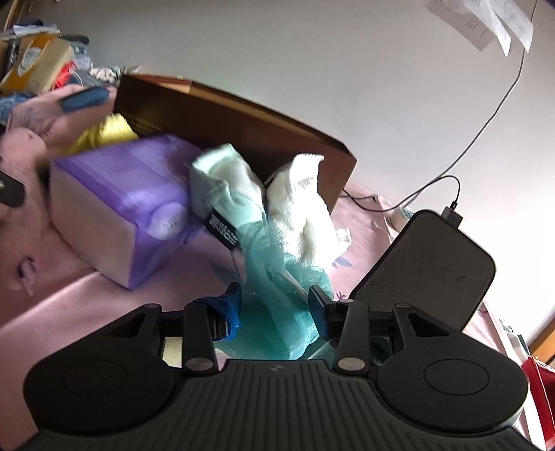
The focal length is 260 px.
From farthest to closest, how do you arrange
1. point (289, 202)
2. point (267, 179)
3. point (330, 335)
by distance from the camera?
point (267, 179)
point (289, 202)
point (330, 335)

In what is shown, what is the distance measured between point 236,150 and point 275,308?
0.605ft

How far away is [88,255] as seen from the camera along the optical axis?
0.142 m

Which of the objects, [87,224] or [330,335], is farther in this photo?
[87,224]

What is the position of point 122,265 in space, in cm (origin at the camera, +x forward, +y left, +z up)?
(13.7, 9.5, -2.4)

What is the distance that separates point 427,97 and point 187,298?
74.7cm

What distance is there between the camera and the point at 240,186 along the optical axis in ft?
0.632

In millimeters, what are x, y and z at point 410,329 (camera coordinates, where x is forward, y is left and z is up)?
(68, -41, -32)

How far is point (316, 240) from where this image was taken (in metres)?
0.234

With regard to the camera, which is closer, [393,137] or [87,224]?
[87,224]

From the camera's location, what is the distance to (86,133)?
22.8 cm

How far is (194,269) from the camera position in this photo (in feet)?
0.632

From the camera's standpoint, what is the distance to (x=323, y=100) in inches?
25.42

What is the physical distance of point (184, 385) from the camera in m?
0.048

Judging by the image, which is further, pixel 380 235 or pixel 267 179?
pixel 380 235

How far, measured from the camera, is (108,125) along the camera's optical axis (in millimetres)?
227

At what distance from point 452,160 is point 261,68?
619mm

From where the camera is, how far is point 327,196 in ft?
0.906

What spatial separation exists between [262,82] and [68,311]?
721 mm

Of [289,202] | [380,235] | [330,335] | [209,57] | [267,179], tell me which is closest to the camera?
[330,335]

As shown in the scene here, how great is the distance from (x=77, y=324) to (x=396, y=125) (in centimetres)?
75.9

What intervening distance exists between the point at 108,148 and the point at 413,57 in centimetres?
75.0

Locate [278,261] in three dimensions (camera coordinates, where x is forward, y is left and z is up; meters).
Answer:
(0.137, -0.001, -0.019)
